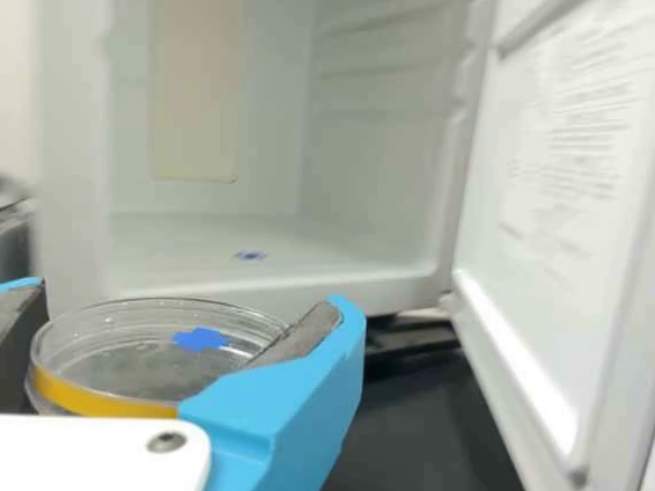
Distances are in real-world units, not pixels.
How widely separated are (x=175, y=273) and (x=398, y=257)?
20.7 cm

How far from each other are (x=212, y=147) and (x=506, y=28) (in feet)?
1.11

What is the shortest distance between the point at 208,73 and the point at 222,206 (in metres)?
0.15

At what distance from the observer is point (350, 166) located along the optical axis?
54.1 centimetres

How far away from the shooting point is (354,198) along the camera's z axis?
532 mm

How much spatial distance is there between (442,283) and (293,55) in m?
0.33

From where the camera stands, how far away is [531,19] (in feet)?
0.99

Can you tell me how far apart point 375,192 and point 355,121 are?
86 mm

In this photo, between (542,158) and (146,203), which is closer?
(542,158)

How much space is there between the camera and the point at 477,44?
402 mm

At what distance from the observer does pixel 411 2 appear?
46.4cm

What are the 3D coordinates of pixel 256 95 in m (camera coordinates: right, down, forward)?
(-0.082, -0.172, 0.587)

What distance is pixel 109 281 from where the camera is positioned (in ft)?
1.00

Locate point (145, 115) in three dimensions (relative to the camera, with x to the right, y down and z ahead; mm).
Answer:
(-190, -136, 537)

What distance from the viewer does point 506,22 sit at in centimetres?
36.0

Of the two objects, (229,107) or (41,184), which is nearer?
(41,184)

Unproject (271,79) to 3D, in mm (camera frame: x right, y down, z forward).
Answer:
(-65, -192, 592)

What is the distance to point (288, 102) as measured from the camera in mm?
606

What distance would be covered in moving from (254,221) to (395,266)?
0.19m

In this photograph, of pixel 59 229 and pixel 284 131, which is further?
pixel 284 131

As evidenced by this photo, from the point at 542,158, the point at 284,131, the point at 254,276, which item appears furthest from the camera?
the point at 284,131

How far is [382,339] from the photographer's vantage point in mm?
399

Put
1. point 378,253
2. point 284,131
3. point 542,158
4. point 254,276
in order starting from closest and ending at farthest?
1. point 542,158
2. point 254,276
3. point 378,253
4. point 284,131
